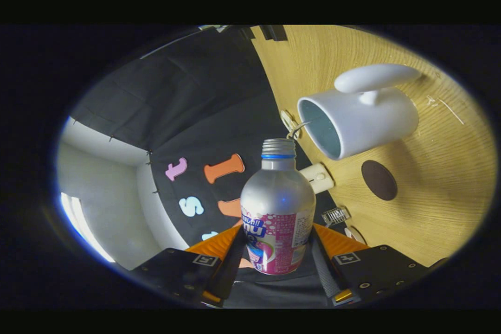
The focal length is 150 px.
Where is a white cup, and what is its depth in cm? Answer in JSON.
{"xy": [362, 114], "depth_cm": 8.2}
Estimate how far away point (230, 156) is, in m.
0.774
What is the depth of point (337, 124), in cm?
8.6
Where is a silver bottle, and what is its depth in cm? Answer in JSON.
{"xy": [277, 193], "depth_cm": 9.9}
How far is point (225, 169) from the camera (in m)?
0.776
